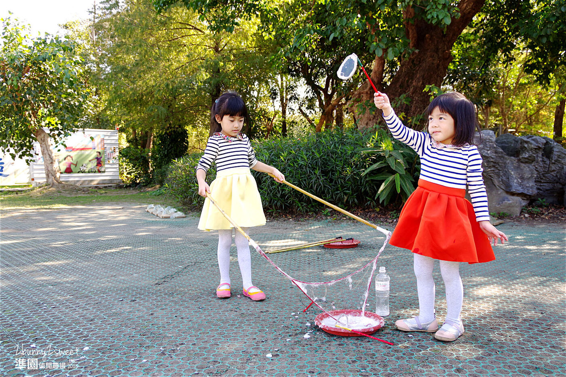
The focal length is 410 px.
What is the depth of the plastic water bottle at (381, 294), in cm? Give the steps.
Endpoints: (382, 266), (382, 316)
Physical size ≈ 32.5 cm
Apparent size = 316 - 266 = 50 px
Distance from the camera = focal length * physical size / apparent size = 410 * 32.5 / 50 = 266.5 cm
